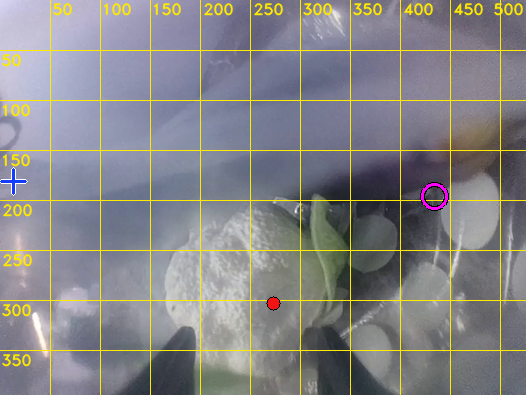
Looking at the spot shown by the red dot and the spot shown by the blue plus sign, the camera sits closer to the spot shown by the red dot.
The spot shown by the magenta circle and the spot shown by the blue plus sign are 52.2 cm apart.
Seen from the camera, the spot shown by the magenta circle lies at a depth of 10.6 cm.
